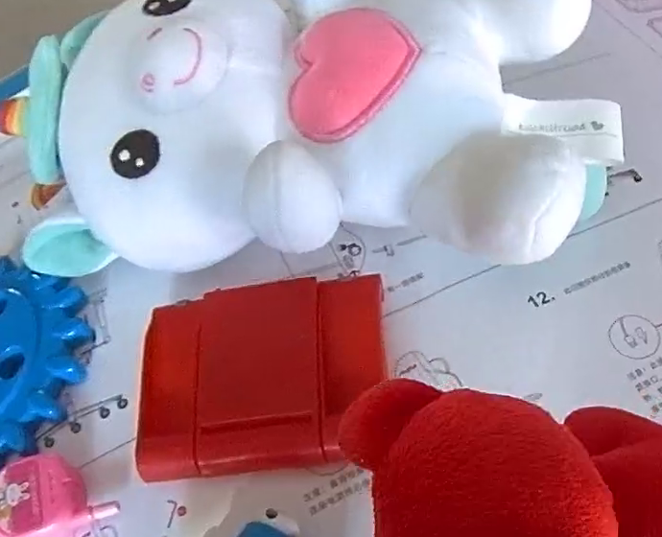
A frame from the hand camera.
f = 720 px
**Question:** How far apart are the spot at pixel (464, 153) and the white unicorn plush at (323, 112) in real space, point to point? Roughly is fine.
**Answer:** 2 inches

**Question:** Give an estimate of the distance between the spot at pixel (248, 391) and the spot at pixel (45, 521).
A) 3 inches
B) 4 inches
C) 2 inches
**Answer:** B)

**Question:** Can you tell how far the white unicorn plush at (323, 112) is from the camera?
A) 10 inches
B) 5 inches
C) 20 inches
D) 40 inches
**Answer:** A)

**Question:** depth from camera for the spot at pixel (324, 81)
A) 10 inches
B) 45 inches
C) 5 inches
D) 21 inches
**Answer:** A)

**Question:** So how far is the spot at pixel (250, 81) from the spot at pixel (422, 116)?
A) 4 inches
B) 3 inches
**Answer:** B)

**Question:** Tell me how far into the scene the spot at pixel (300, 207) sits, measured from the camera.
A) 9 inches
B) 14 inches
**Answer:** A)

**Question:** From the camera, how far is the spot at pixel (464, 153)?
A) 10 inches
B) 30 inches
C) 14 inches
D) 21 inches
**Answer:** A)

